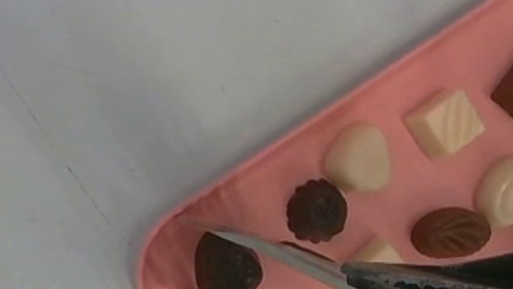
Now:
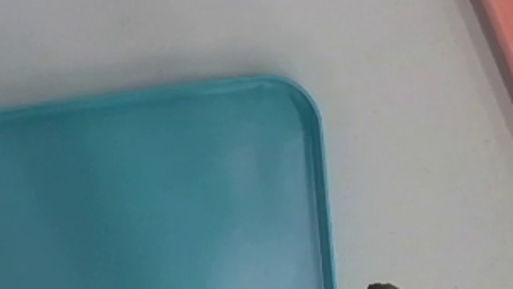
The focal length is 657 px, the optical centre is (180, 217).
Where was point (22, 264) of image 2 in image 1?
out of view
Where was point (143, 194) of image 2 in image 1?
out of view
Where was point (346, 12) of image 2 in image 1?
out of view
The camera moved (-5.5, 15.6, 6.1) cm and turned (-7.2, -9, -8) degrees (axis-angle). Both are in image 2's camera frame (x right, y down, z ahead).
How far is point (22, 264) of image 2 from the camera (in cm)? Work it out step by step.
Same point in image 1: out of view, so can't triangulate
Depth by eye ≈ 29.0 cm
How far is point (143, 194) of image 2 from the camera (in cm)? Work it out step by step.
Same point in image 1: out of view, so can't triangulate
Depth by eye ≈ 28.1 cm
